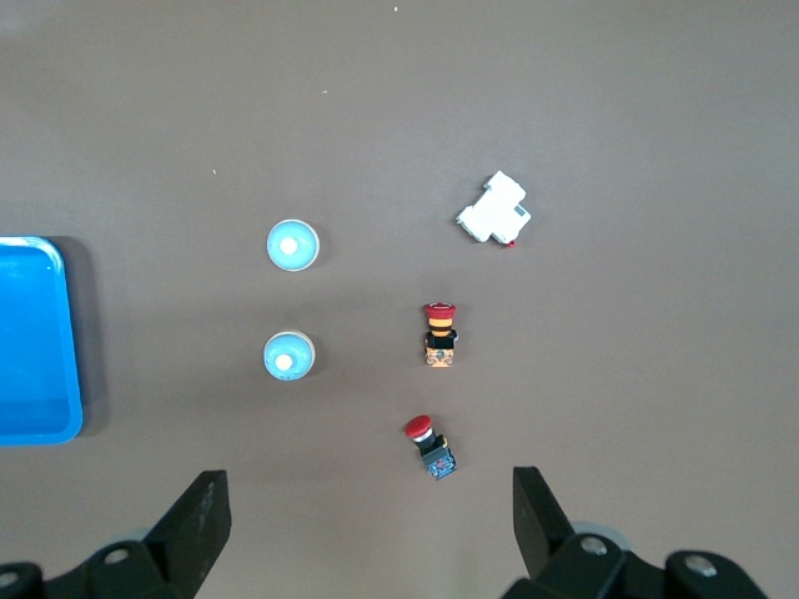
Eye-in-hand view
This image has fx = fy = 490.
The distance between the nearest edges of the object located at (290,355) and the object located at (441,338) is 13.7 centimetres.
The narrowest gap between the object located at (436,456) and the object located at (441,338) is 7.1 centimetres.
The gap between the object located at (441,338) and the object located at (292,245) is 14.8 centimetres.
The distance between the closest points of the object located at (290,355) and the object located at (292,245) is 7.9 centimetres.
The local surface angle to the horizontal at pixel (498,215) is 3 deg.
